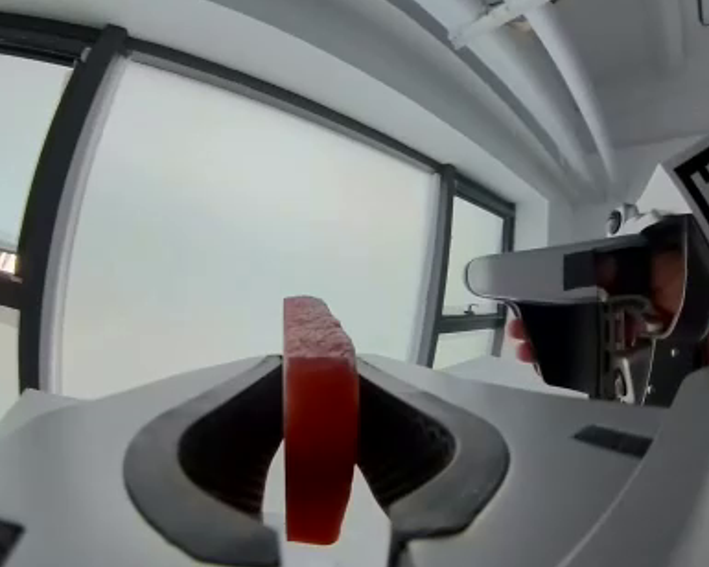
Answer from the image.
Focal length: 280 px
- What's the front-to-back distance from the spot at pixel (317, 46) to the spot at pixel (332, 293), relative to the camera (millimetres)? Answer in JSON.
- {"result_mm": 583}
- So how far away from us is the spot at pixel (352, 207) in this picture (millimetres)? Answer in JSON.
- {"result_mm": 1193}
- what depth is the spot at pixel (159, 96) at
Use millimetres. Answer in JSON.
- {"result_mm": 643}
- Depth of the spot at pixel (441, 137) from the viewer (millimetres)? Answer in JSON.
- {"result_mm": 1117}
- Which is the closer of the two, the spot at pixel (347, 186) or the spot at pixel (461, 205)? Answer in JSON.
- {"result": "spot at pixel (347, 186)"}
